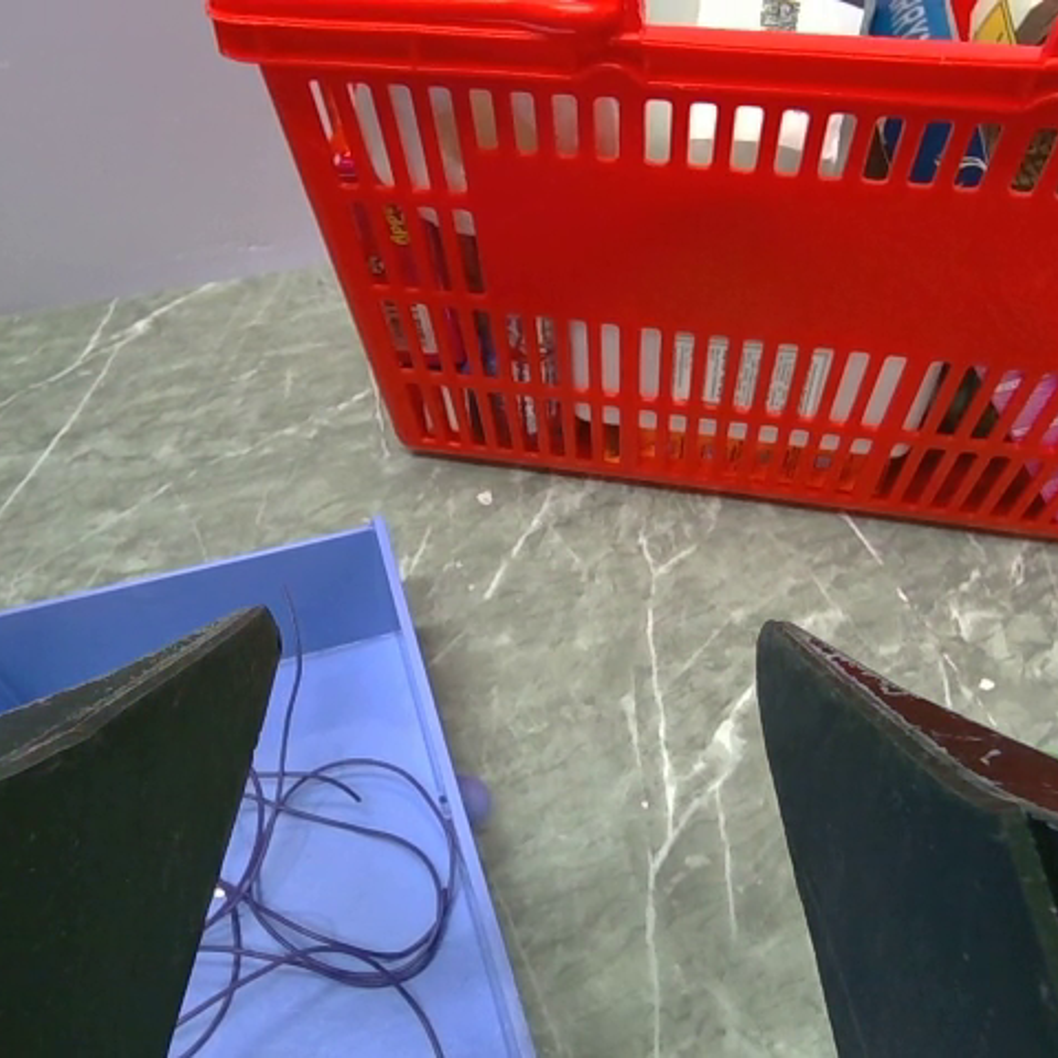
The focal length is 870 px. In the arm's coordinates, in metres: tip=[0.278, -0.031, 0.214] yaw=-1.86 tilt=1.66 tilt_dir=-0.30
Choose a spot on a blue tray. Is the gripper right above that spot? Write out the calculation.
Blue tray: pixel (175, 596)
Going straight down, the gripper lands at: (545, 1002)
Offset right in the picture ≈ -0.147 m
Offset up in the picture ≈ 0.130 m
Picture right, in the arm's axes = (cos(yaw), sin(yaw)) = (cos(-1.86), sin(-1.86)) = (-0.285, -0.958)
Picture up, in the arm's axes = (-sin(yaw), cos(yaw)) = (0.958, -0.285)
Move = offset right · picture right + offset up · picture up = -0.147 · (-0.285, -0.958) + 0.130 · (0.958, -0.285) = (0.166, 0.104) m
New position = tip + move = (0.278, -0.031) + (0.166, 0.104) = (0.444, 0.073) m
Distance to move = √(0.166² + 0.104²) = 0.196 m
Lined up (within 0.02 m)? 0.196 ≥ 0.02, so no
